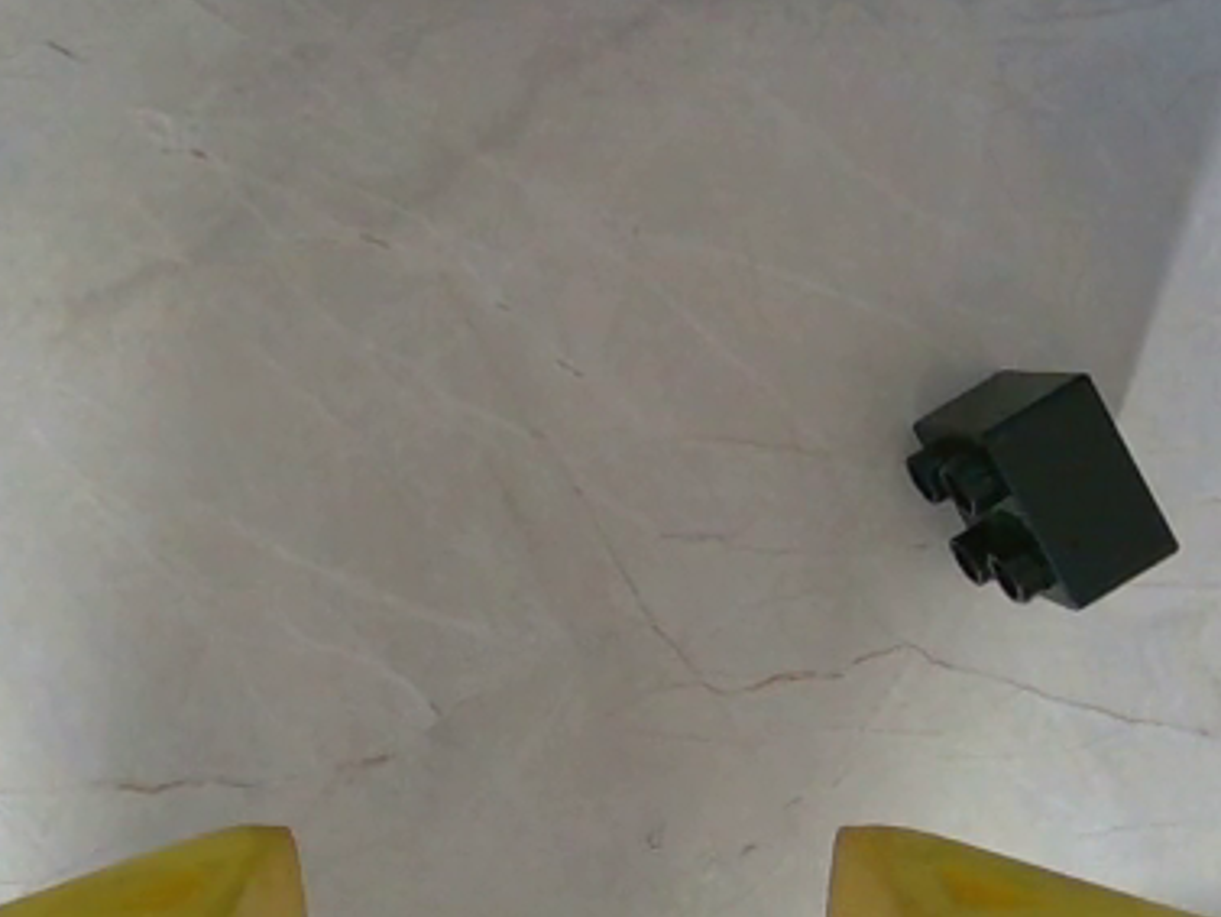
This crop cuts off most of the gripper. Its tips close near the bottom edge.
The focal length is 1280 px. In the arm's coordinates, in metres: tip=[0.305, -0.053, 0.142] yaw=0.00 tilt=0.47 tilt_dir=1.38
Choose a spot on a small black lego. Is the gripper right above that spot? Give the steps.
Small black lego: pixel (1044, 484)
Spot straight below the gripper: (492, 624)
Error right in the picture ≈ 0.082 m
Error up in the picture ≈ 0.025 m
Picture right, in the arm's axes = (cos(yaw), sin(yaw)) = (cos(0.00), sin(0.00)) = (1.000, 0.000)
Picture up, in the arm's axes = (-sin(yaw), cos(yaw)) = (0.000, 1.000)
Move = error right × picture right + error up × picture up = 0.082 × (1.000, 0.000) + 0.025 × (0.000, 1.000) = (0.082, 0.025) m
Target = tip + move = (0.305, -0.053) + (0.082, 0.025) = (0.387, -0.028) m
Distance to move = √(0.082² + 0.025²) = 0.086 m
Lined up (within 0.02 m)? 0.086 ≥ 0.02, so no
